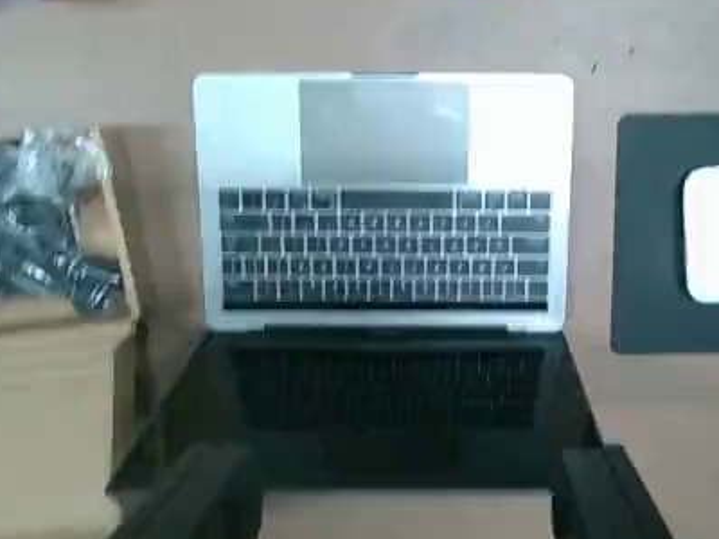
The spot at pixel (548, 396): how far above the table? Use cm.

11 centimeters

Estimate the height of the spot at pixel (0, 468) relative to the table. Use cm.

7 centimeters

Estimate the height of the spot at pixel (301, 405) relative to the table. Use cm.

12 centimeters

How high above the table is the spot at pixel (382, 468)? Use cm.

19 centimeters

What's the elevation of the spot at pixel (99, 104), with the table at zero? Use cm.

0 centimeters

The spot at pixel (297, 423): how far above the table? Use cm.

14 centimeters

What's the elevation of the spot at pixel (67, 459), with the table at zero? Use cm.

7 centimeters

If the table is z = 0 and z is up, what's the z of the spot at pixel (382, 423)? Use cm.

14 centimeters

